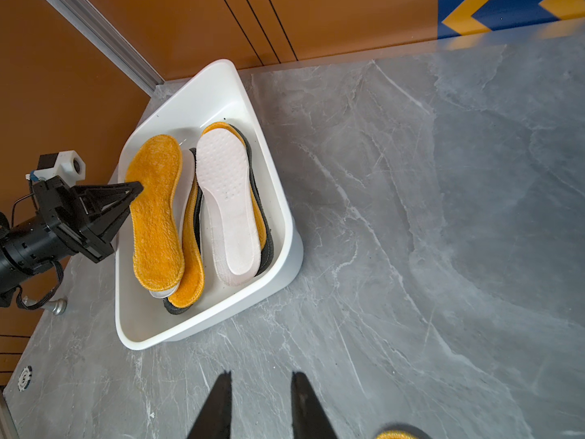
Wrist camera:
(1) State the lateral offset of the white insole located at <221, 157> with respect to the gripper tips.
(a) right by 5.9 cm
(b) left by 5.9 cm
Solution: (b)
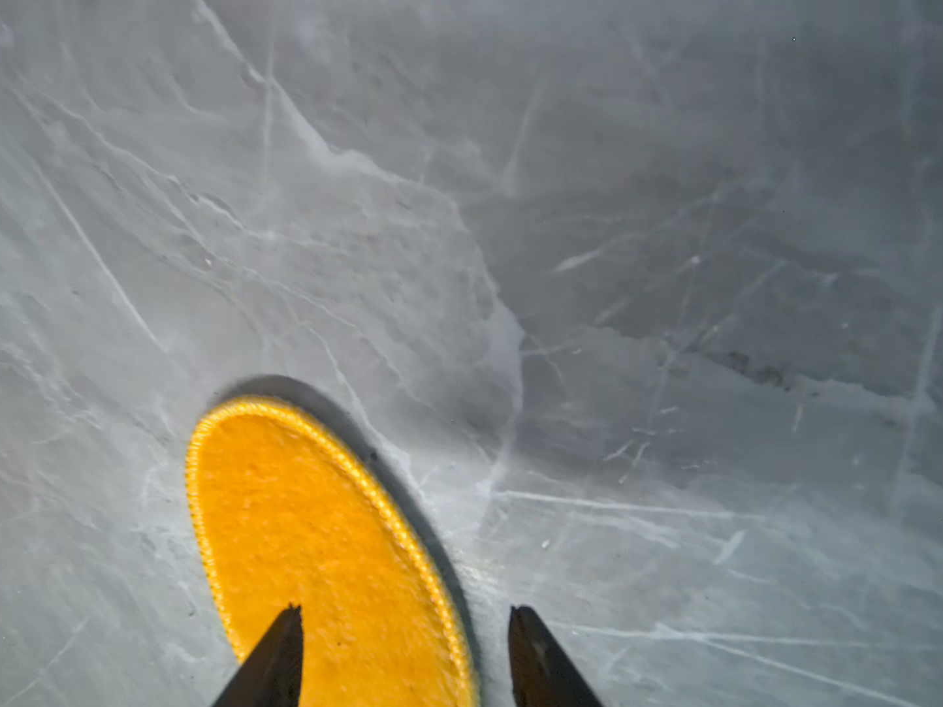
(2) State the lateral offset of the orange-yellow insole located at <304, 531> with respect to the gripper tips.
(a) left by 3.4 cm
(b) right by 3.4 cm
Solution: (a)
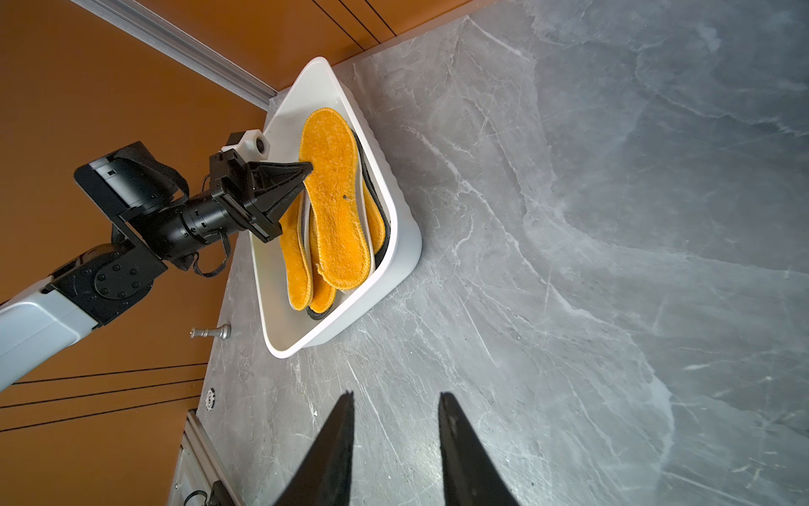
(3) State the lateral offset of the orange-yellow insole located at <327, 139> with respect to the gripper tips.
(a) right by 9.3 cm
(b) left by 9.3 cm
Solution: (b)
